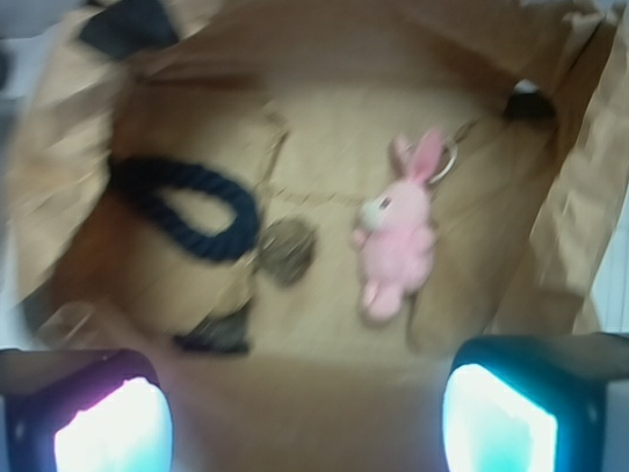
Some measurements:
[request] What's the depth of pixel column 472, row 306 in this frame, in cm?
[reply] roughly 24.1 cm
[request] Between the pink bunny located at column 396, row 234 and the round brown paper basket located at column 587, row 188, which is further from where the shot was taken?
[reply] the pink bunny
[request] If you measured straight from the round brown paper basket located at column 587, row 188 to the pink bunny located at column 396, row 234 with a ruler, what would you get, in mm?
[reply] roughly 94 mm
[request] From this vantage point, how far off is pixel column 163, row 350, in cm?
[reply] roughly 21.9 cm
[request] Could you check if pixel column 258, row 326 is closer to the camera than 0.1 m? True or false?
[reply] false
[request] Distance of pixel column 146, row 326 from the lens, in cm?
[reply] roughly 22.8 cm
